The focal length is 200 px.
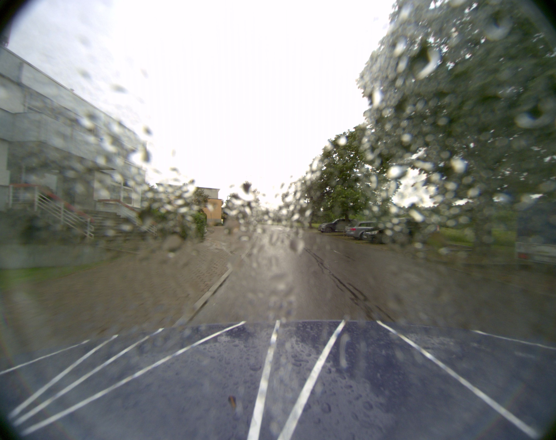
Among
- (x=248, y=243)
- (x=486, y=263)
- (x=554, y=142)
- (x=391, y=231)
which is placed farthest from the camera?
(x=248, y=243)

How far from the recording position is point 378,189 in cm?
1940

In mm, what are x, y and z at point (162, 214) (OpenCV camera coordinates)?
(-9000, -593, 15119)

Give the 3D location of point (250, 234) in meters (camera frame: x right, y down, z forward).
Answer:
(-3.36, 1.39, 23.00)

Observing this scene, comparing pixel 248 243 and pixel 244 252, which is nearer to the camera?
pixel 244 252

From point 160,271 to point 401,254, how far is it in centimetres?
988

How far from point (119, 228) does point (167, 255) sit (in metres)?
4.65

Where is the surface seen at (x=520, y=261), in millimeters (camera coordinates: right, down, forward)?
(6713, 1084, 5424)

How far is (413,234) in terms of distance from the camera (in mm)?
11816

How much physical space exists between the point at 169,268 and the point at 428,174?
9480 mm

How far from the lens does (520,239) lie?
5.44 meters

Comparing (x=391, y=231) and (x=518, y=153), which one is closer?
(x=518, y=153)

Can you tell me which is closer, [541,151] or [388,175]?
[541,151]

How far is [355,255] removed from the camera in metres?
8.89

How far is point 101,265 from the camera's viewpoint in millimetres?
7379

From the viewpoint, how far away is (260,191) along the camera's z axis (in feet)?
112

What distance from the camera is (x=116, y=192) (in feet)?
53.9

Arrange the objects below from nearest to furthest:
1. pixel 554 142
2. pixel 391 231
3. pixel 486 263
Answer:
pixel 554 142
pixel 486 263
pixel 391 231

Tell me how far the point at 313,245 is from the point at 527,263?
896 centimetres

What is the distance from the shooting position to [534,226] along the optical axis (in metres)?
5.18

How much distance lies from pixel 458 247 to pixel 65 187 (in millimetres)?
23753

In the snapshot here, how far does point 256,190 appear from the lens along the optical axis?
104ft

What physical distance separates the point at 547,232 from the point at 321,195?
690 inches
